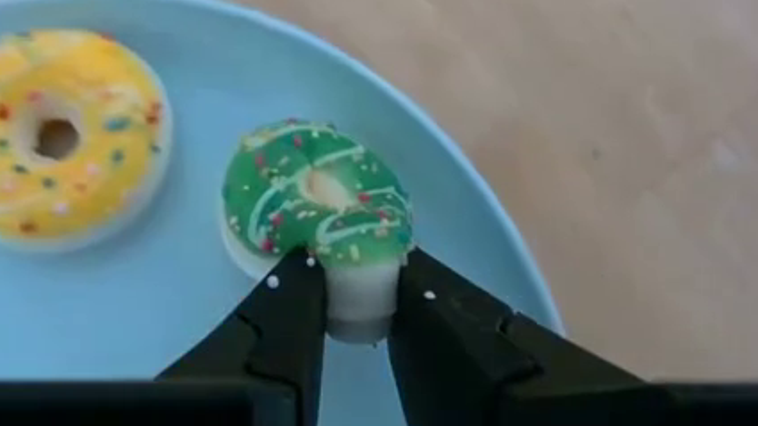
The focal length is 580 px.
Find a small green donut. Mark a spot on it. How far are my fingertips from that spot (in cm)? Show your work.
Where the fingertips would meet: at (357, 269), depth ~ 10.9 cm
Small green donut: at (316, 211), depth ~ 10.0 cm
Ahead = object depth - fingertip depth = 10.0 - 10.9 = -0.9 cm
Right of the fingertips ~ -0.8 cm
Down from the fingertips ~ -1.1 cm
Straight-line distance = sqrt(ahead**2 + right**2 + down**2) = sqrt((-0.9)**2 + (-0.8)**2 + (-1.1)**2) = 1.6 cm
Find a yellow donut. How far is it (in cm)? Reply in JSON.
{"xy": [52, 138], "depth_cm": 11.7}
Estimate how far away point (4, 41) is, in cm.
11.8
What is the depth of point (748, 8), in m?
0.13
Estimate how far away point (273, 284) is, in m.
0.08
